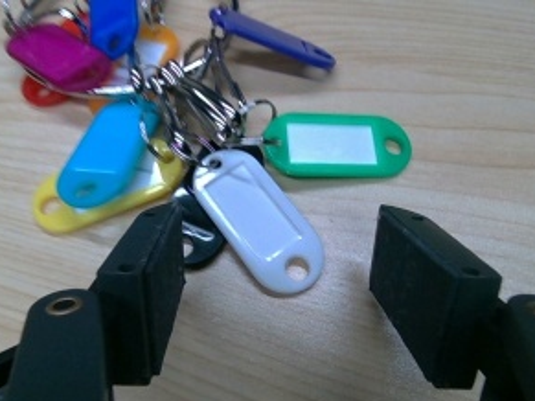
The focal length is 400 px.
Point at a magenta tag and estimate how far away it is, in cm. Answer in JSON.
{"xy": [52, 54], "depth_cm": 13.9}
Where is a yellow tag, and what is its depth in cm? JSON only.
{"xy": [61, 219], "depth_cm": 12.1}
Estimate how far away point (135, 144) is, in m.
0.122
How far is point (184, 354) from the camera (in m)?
0.106
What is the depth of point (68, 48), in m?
0.140
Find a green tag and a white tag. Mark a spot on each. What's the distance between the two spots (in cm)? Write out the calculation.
Green tag: pixel (320, 144), depth: about 12.7 cm
White tag: pixel (271, 236), depth: about 11.3 cm
Gap in the image plane: about 3.3 cm
Depth gap = 12.7 - 11.3 = 1.4 cm
Straight-line distance = sqrt(gap in the image plane^2 + depth gap^2) = sqrt(3.3^2 + 1.4^2) = 3.6 cm
